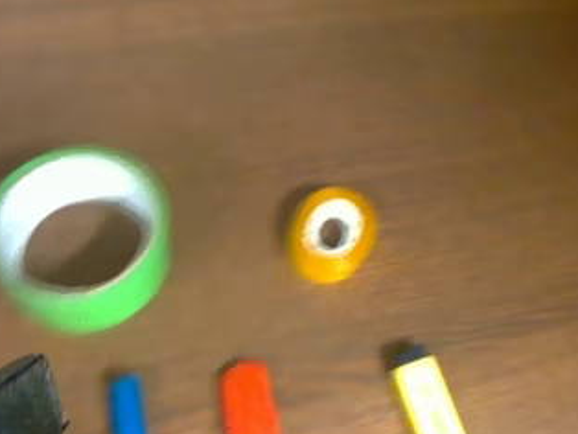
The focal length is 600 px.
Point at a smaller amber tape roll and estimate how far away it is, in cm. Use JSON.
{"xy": [332, 227], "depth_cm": 39.3}
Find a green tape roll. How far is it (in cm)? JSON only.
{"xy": [80, 175], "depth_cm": 33.9}
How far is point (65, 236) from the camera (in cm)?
35.3
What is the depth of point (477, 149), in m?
0.455
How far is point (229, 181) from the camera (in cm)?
39.5
